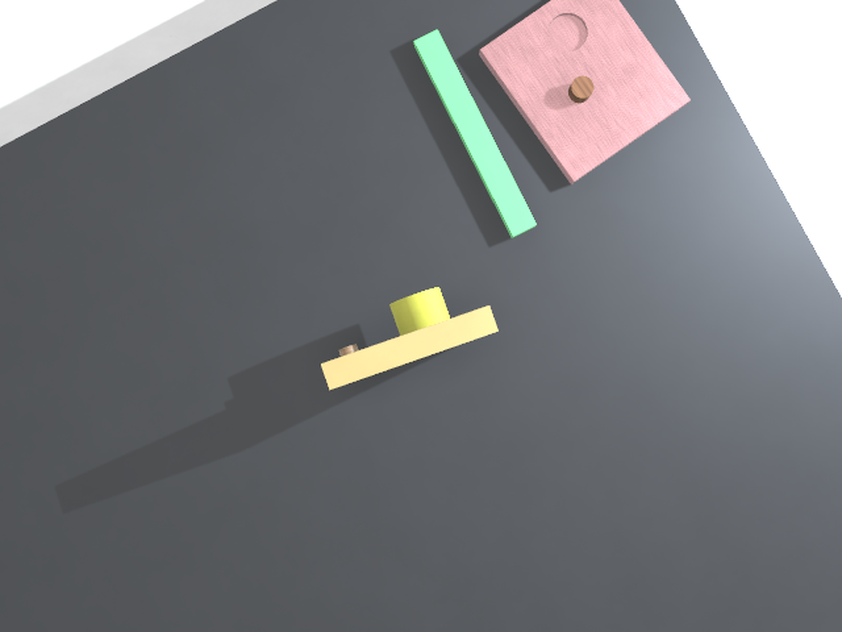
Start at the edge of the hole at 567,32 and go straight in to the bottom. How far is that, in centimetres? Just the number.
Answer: 0.4
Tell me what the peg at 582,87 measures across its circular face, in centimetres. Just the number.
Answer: 2.2
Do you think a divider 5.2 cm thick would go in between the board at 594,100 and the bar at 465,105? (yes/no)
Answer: no
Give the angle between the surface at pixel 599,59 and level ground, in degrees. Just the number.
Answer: 0
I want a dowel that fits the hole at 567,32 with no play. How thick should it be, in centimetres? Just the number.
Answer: 4.0
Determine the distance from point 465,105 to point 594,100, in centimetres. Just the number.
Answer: 12.9
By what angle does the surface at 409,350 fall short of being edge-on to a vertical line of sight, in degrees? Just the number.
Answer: 90
